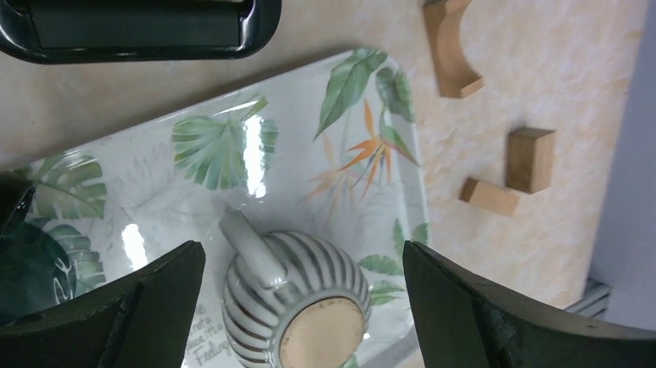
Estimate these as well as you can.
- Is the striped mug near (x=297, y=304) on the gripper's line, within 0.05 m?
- No.
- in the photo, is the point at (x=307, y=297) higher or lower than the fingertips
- The point at (x=307, y=297) is lower in the photo.
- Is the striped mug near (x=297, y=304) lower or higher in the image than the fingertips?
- The striped mug near (x=297, y=304) is lower in the image.
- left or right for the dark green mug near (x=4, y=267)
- The answer is left.
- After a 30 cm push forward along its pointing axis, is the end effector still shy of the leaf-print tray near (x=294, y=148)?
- No.
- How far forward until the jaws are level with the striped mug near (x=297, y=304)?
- About 1.1 cm, forward only.
